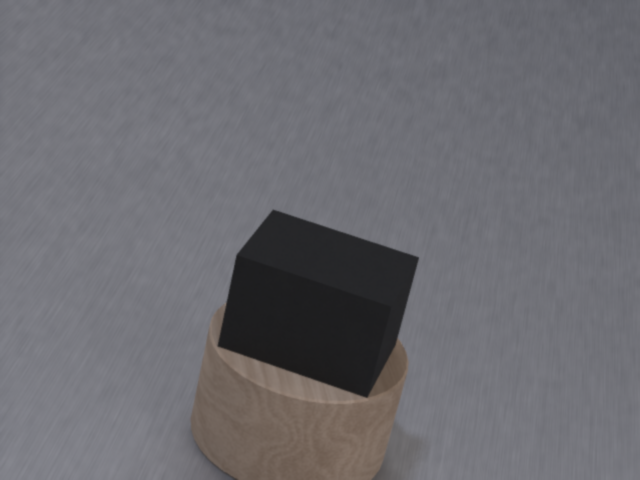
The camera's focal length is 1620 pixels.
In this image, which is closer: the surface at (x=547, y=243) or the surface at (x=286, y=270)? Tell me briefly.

The surface at (x=286, y=270) is closer to the camera.

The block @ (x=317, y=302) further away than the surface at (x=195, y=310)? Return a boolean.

False

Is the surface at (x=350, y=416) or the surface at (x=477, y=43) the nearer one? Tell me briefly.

It looks like the surface at (x=350, y=416) is nearer.

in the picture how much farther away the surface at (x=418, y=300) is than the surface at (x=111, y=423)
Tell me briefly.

I'd say 88 mm.

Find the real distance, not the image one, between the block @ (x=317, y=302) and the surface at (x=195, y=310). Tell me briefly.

About 91 mm apart.

